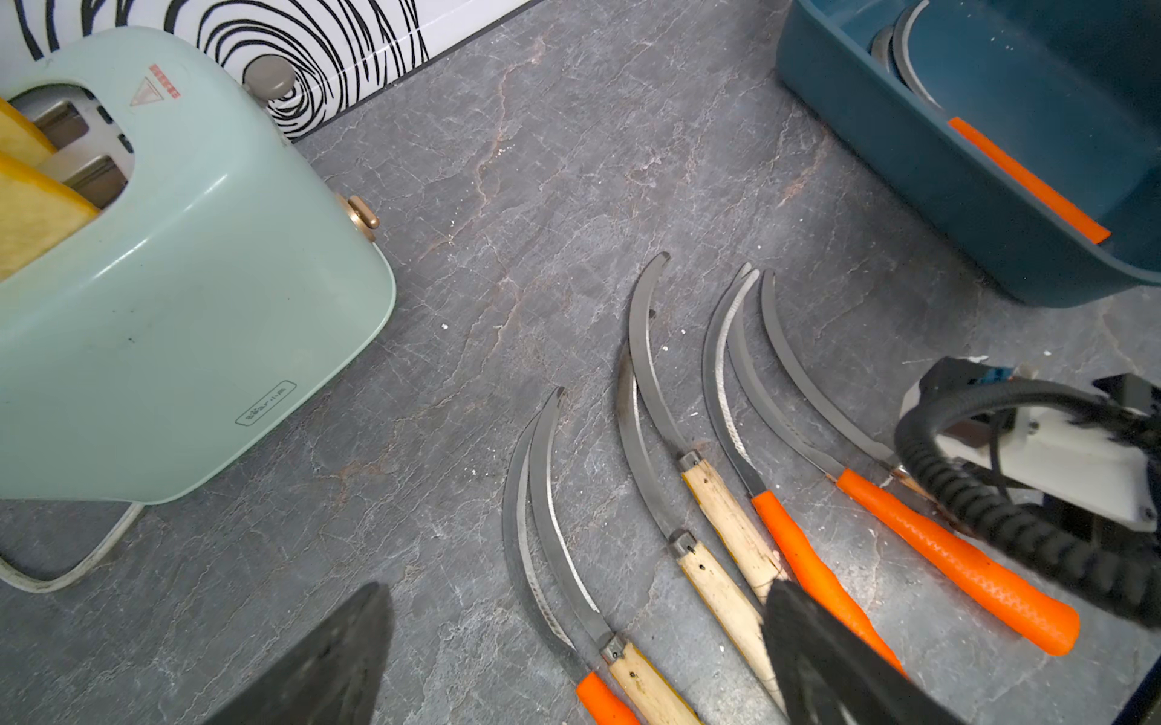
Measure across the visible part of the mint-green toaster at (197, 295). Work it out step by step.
True size: about 23.9 cm
Edges: (197, 50), (197, 486)
Size in the image = 486 - 50 = 436 px
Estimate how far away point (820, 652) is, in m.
0.075
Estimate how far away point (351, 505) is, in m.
0.288
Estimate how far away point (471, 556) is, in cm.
27.8
